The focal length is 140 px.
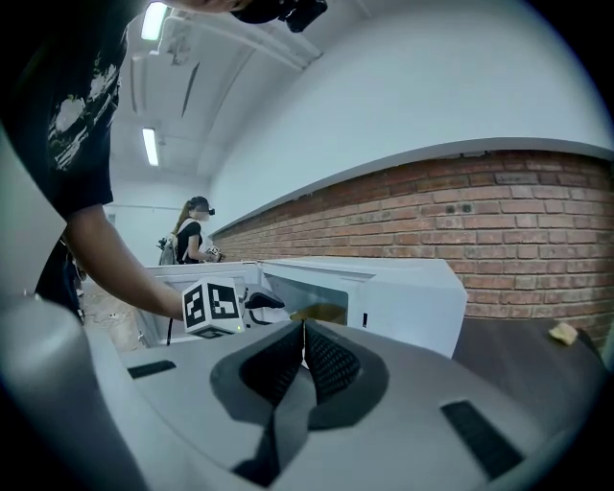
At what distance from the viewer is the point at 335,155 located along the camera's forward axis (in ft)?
2.198

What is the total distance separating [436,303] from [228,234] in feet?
8.765

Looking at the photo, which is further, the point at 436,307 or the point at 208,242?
the point at 208,242

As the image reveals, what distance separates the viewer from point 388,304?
0.451 feet

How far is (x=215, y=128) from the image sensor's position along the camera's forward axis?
178.6 cm

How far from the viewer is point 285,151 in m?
0.968

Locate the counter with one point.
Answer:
(518, 361)

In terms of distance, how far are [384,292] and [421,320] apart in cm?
4.8

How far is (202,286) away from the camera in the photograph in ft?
0.559

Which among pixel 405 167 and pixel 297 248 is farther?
pixel 297 248

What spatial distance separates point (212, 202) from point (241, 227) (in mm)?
1814

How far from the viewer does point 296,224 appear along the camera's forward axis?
1.077 m

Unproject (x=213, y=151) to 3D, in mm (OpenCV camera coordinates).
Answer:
(-1874, -1970, 2335)

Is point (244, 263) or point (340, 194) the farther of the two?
point (340, 194)

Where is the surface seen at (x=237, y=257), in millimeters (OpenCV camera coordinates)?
(-992, 144, 1996)

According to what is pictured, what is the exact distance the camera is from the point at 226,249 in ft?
7.962

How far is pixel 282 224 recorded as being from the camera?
1.201 metres

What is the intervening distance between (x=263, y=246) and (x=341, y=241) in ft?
2.931
